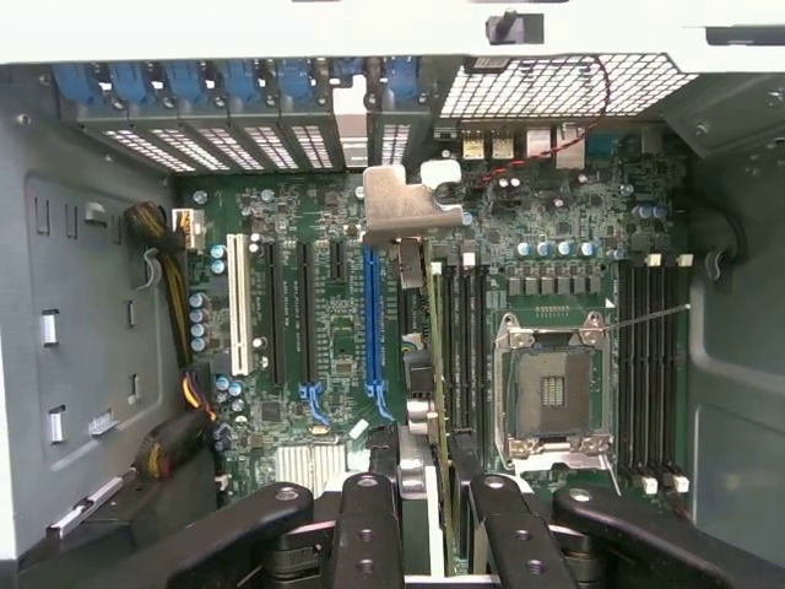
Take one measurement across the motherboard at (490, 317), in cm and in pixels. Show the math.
True size ~ 30.5 cm
Endpoints: (191, 335), (671, 307)
Apparent size = sqrt((671 - 191)**2 + (335 - 307)**2) = 481 px
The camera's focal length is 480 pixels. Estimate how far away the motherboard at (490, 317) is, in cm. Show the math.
Depth = focal length * true size / apparent size = 480 * 30.5 / 481 = 30.4 cm
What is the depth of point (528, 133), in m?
0.276
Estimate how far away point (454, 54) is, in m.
0.155
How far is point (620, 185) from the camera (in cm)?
30.8
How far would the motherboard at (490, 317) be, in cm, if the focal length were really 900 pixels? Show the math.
Depth = focal length * true size / apparent size = 900 * 30.5 / 481 = 57.1 cm
